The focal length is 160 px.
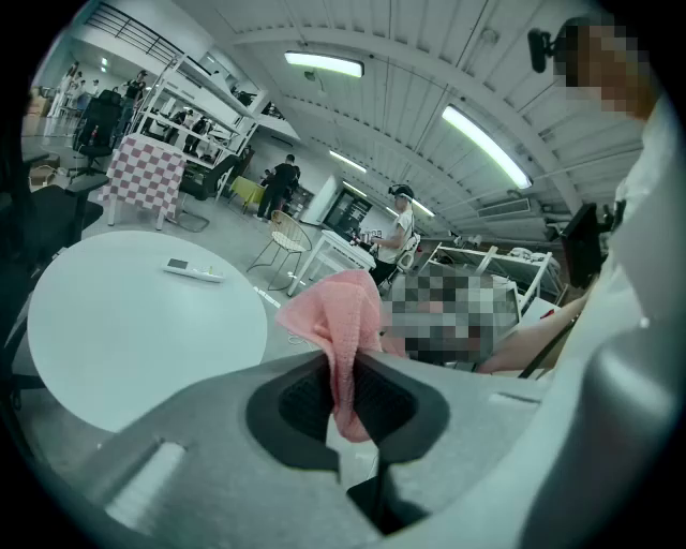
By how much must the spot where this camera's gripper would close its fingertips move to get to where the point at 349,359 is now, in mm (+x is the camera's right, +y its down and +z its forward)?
(-4, -2, -20)

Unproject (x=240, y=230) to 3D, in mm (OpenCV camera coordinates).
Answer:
(-1598, -680, 2256)

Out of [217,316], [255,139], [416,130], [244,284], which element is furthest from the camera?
[255,139]

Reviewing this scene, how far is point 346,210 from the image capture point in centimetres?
414.0

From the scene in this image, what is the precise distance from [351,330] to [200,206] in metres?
3.191

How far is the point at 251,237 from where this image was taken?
2.277 metres

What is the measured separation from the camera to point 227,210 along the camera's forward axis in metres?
2.557

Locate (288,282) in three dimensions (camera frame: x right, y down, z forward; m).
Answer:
(-0.635, 0.110, 1.861)

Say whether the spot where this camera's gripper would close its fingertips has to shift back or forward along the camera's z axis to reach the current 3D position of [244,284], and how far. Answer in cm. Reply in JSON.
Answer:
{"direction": "forward", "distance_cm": 29.9}

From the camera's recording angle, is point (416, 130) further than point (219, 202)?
No

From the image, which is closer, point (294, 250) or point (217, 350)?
point (217, 350)

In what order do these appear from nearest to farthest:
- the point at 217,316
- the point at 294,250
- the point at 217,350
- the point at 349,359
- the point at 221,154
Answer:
the point at 349,359, the point at 217,350, the point at 217,316, the point at 294,250, the point at 221,154

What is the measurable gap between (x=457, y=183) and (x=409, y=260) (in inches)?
100.09

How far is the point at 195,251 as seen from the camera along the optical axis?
377 mm

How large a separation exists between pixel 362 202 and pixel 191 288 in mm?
4344

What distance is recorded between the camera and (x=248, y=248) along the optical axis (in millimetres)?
1959

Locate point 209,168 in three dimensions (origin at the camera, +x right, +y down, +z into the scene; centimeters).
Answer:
(-260.4, -205.0, 231.1)

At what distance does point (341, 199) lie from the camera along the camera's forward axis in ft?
13.401

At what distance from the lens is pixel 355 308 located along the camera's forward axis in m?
0.097

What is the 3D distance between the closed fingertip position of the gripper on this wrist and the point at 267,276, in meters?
1.813

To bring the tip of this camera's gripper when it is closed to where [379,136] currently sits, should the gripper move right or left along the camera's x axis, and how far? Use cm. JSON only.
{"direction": "right", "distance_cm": 73.7}

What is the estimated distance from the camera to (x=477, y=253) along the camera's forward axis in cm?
235.8

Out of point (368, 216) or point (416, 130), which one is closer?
point (416, 130)

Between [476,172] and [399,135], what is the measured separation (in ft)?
5.019

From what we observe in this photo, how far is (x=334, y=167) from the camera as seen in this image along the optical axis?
3944 mm

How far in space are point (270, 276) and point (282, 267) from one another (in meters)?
0.333

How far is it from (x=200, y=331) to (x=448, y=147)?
3377 mm
